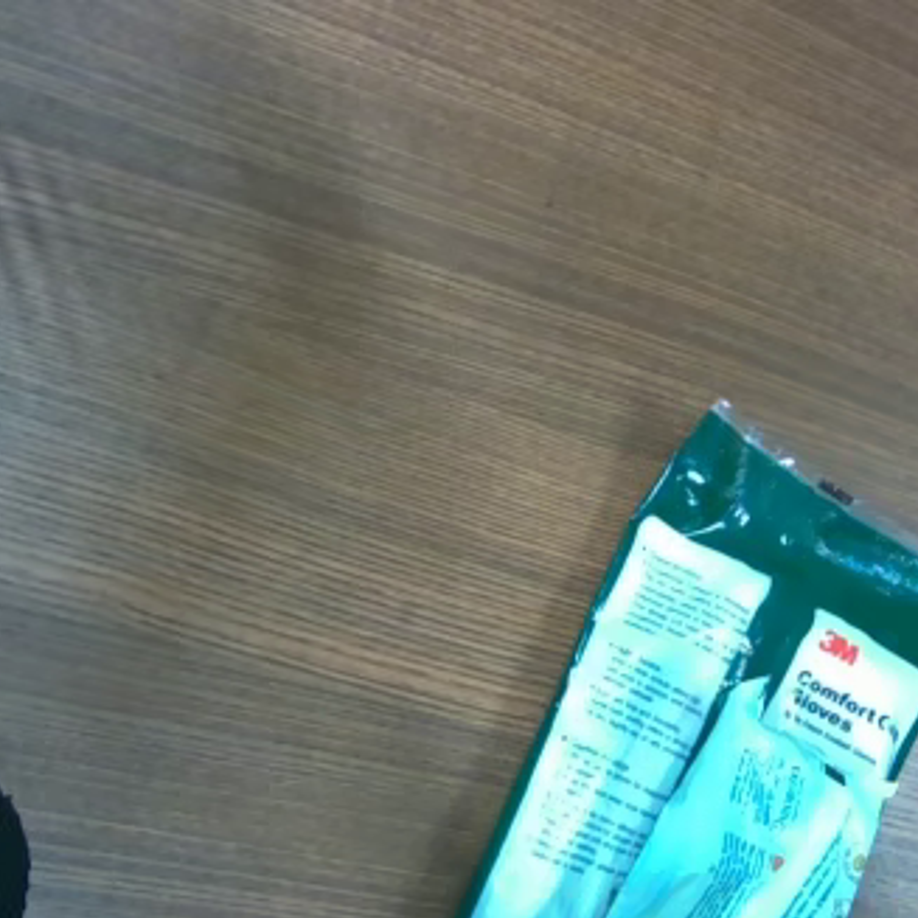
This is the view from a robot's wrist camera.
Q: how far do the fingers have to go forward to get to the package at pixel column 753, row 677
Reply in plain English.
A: The axial distance from the jaws to the package at pixel column 753, row 677 is 7.2 inches.
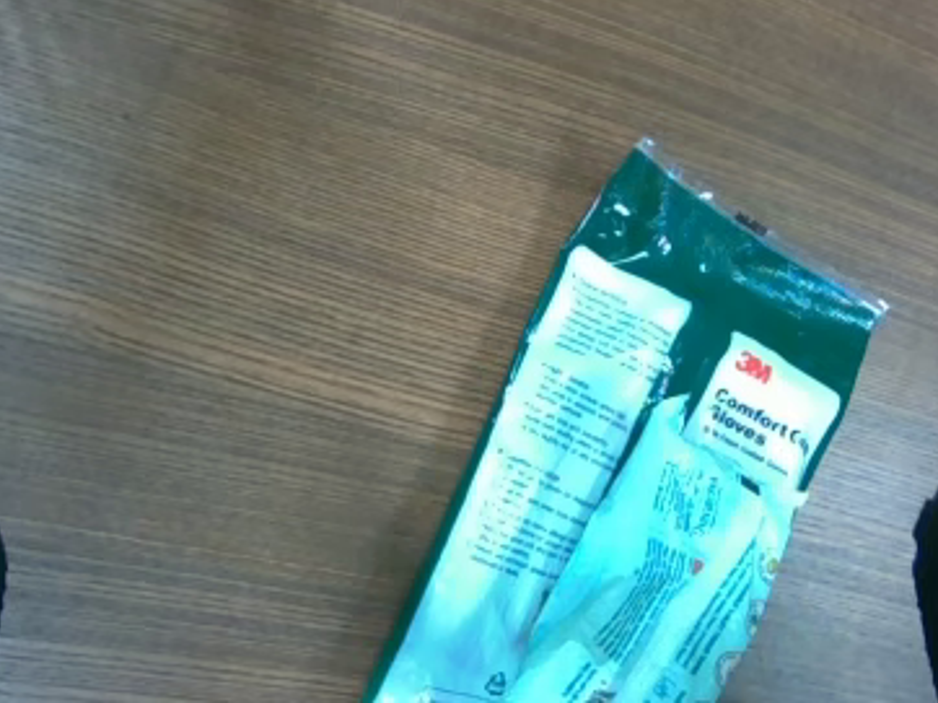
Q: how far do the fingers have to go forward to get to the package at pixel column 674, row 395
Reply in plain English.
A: The axial distance from the jaws to the package at pixel column 674, row 395 is 7.2 inches.
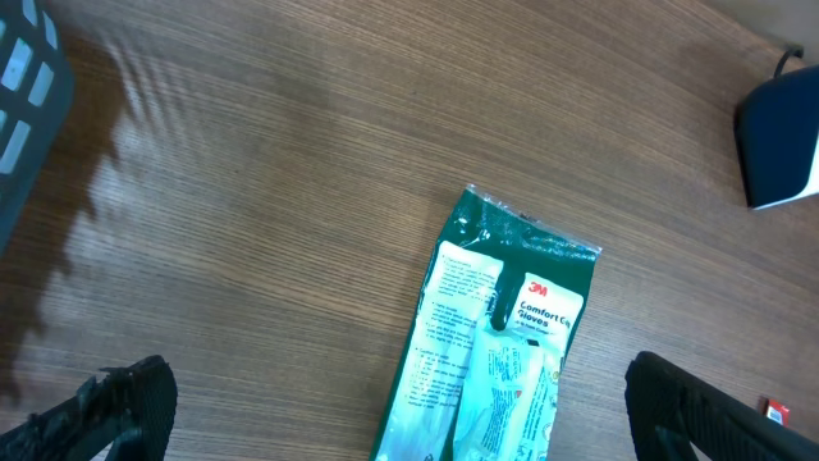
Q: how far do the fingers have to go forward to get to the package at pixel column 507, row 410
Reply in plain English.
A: The axial distance from the jaws to the package at pixel column 507, row 410 is 4.8 inches.
